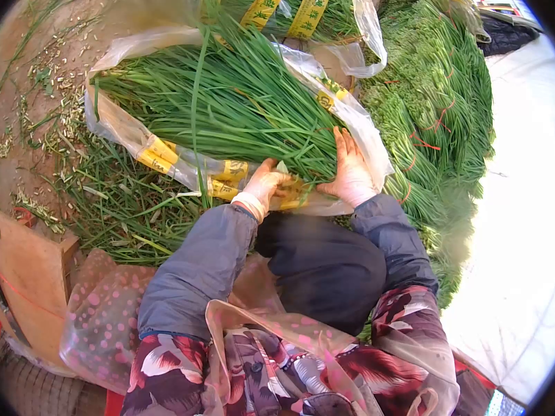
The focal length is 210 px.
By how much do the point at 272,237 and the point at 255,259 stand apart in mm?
161

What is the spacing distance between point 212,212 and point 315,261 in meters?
0.164

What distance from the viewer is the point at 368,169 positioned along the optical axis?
393 mm

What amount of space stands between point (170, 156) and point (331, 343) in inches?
15.22

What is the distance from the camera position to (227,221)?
282 mm

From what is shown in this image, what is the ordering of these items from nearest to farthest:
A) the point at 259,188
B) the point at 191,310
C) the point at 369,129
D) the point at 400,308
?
the point at 191,310, the point at 400,308, the point at 259,188, the point at 369,129

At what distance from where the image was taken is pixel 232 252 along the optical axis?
0.877ft

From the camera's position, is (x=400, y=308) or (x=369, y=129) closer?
(x=400, y=308)

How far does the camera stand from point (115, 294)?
24.7 centimetres

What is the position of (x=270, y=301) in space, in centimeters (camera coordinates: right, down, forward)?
(-1.2, 18.2, 38.6)

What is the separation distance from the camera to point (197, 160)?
0.361m

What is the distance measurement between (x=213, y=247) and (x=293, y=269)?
0.132 m

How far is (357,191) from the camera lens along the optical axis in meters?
0.374

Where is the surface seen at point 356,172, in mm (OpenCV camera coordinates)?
(149, -67, 378)

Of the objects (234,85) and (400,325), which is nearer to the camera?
(400,325)

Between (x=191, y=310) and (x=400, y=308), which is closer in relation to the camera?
(x=191, y=310)

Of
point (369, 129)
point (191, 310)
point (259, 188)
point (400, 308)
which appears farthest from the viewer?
point (369, 129)

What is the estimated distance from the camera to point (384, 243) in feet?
1.043

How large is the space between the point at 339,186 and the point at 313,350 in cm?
29.3

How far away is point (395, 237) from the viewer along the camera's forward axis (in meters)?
0.310

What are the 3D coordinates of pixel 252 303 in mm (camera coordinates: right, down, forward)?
(-48, 187, 385)

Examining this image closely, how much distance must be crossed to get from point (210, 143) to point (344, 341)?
16.06 inches

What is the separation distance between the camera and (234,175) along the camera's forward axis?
15.90 inches
